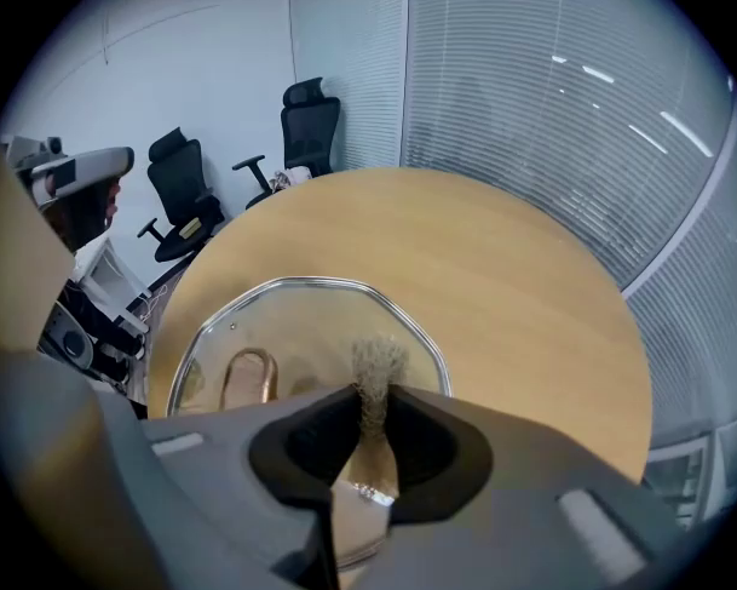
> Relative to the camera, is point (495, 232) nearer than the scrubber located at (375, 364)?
no
